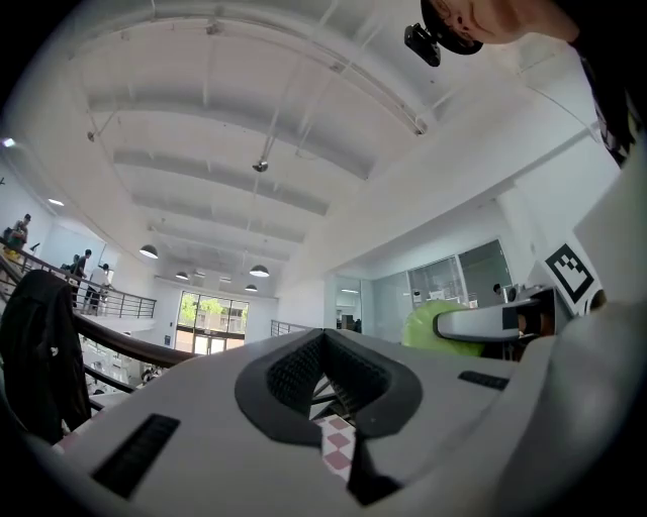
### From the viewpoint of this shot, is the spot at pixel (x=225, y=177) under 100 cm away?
no

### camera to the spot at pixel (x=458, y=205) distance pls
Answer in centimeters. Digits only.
125

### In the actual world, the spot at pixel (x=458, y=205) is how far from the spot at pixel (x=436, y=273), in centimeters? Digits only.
241

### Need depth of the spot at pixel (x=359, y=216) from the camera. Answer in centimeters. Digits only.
269

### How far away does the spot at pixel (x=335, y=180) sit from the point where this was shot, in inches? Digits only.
116

